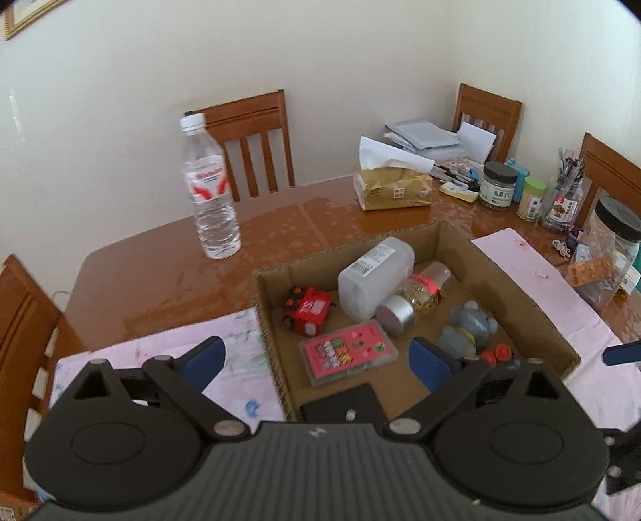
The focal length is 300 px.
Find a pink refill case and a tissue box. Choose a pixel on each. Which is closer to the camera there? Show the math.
Pink refill case: at (349, 354), depth ≈ 27.7 cm
Tissue box: at (395, 186), depth ≈ 48.8 cm
Comparison: 27.7 < 48.8
Closer to the camera: pink refill case
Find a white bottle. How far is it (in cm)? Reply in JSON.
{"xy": [375, 277], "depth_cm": 29.2}
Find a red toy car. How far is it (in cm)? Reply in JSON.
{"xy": [307, 309], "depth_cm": 30.4}
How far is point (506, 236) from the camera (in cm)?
43.3
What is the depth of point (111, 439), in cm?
4.6
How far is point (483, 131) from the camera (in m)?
1.103
